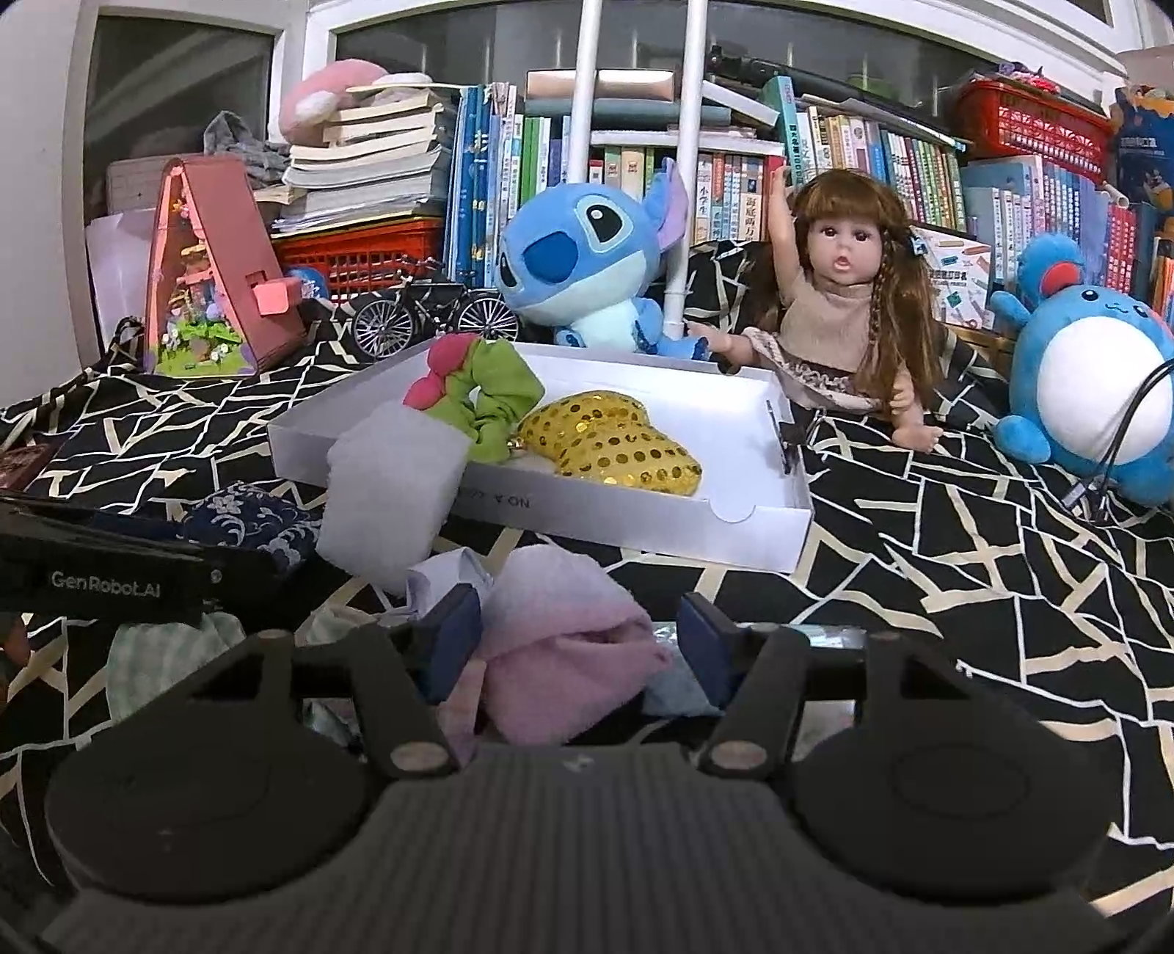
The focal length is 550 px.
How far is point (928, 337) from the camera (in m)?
0.38
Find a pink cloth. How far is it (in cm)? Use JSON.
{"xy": [569, 647], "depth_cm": 14.2}
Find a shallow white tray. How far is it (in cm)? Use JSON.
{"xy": [748, 514], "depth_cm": 23.6}
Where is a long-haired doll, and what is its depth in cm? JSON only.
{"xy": [853, 339], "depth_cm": 42.8}
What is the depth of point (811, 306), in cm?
43.9
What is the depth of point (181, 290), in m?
0.47
